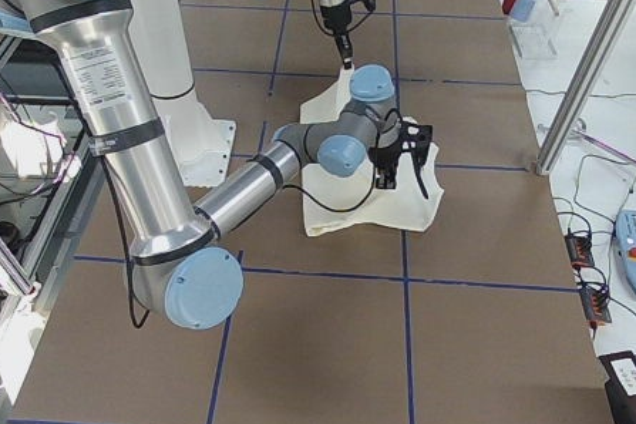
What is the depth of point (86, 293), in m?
1.205
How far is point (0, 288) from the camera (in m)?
2.032
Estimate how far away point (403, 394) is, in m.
1.065
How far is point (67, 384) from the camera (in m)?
1.077
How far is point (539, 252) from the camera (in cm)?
128.0
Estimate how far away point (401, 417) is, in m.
1.039
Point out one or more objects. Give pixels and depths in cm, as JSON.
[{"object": "white grabber stick tool", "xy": [581, 127], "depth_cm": 167.7}, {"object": "blue plastic cup", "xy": [521, 10], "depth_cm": 197.5}, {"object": "clear acrylic rack", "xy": [537, 37], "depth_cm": 197.6}]
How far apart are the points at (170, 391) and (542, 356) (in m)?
0.784
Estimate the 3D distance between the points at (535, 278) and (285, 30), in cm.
124.4
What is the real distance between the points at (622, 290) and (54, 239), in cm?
213.1
